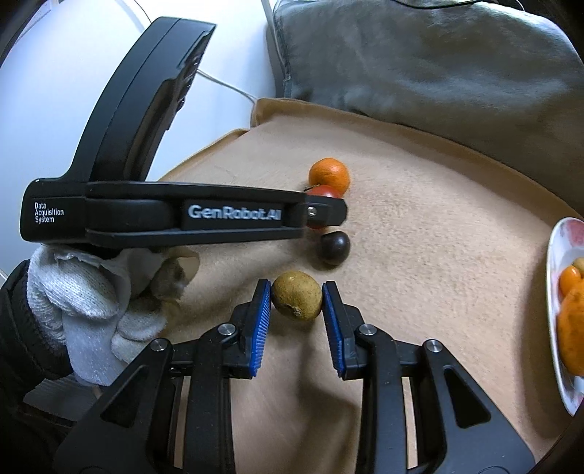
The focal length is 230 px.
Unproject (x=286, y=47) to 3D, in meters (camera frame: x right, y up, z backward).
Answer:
(-0.011, 0.293, -0.271)

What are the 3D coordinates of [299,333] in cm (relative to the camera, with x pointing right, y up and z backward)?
(0.4, -6.4, -12.9)

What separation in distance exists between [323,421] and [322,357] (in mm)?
41

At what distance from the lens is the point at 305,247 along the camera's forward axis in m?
0.173

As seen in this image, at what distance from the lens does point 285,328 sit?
5.24 inches

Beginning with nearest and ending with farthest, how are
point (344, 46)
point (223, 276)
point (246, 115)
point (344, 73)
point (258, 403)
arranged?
point (258, 403)
point (223, 276)
point (344, 46)
point (344, 73)
point (246, 115)

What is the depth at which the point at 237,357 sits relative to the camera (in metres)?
0.066

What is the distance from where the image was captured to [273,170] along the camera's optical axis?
0.811ft

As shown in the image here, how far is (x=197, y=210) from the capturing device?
6.1cm

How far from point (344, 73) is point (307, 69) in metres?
0.068

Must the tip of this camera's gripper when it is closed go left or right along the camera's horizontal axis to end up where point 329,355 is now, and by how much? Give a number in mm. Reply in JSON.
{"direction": "right", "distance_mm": 20}

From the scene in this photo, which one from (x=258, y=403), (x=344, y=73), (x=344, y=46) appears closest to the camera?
(x=258, y=403)

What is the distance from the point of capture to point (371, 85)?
8.67 inches

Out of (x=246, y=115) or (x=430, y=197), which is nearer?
(x=430, y=197)

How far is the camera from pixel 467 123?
15.0 cm

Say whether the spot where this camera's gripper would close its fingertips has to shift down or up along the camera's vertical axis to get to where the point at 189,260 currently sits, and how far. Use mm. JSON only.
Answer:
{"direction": "up", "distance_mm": 19}

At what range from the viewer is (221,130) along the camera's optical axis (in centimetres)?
32.3

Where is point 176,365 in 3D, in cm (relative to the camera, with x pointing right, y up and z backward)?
(-4.1, -4.7, -6.0)

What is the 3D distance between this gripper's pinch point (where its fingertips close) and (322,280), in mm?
29

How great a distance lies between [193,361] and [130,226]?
49mm

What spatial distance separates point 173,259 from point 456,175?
0.805ft

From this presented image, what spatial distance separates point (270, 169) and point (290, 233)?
0.183m

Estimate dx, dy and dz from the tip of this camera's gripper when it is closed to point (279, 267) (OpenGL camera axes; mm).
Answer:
(-12, 9, -37)

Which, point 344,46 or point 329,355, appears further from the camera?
point 344,46

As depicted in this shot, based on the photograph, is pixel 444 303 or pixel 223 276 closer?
pixel 444 303

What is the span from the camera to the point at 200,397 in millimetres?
45

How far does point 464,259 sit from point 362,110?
0.217m
